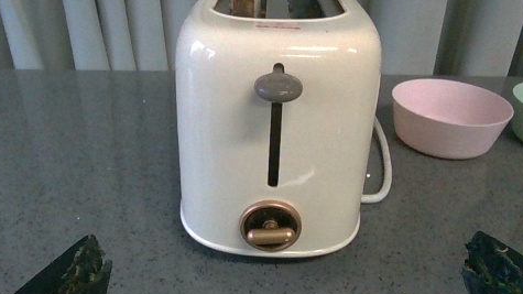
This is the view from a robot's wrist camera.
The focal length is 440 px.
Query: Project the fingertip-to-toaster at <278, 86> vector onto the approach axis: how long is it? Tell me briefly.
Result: 12 cm in the pointing direction.
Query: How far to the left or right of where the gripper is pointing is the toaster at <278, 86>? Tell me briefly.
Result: Something like 1 cm to the right.
